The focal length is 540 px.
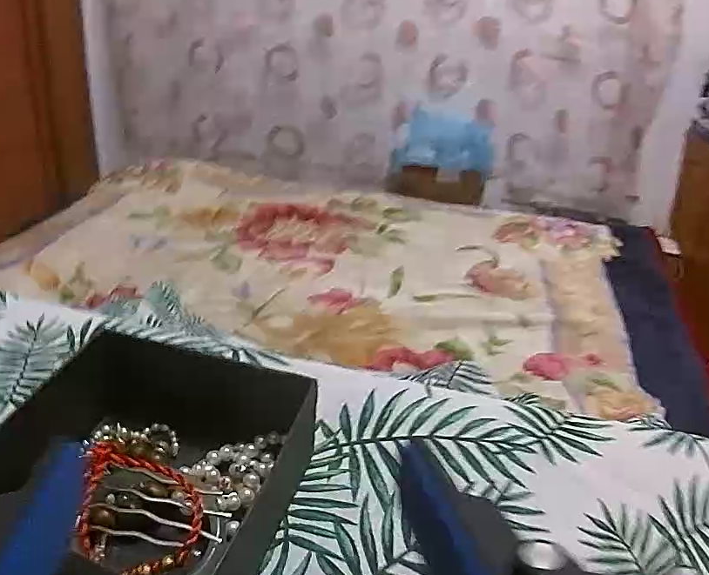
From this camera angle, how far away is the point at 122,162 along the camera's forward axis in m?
2.235

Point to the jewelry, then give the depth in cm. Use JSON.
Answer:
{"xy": [174, 491], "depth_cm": 21.7}

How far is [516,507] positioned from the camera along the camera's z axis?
25.9 centimetres

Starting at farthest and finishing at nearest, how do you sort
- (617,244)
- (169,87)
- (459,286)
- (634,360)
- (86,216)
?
(169,87)
(617,244)
(86,216)
(459,286)
(634,360)

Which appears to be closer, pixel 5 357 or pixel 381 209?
pixel 5 357

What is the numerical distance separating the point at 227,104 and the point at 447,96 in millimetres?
871

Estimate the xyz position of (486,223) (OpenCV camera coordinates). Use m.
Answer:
(0.328, -0.157, 1.291)

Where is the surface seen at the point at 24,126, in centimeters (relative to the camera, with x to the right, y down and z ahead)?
(-78.6, -41.2, 109.4)

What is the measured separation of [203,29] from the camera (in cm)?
190.5

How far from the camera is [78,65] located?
1.857m

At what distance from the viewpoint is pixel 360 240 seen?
1.180 metres

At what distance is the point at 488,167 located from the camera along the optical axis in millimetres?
1888

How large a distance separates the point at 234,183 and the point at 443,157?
0.845 m

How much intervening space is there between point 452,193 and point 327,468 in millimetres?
1650

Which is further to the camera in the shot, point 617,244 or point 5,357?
point 617,244

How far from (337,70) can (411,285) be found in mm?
1228

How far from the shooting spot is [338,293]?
3.201ft

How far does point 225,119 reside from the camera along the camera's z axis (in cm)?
208.3
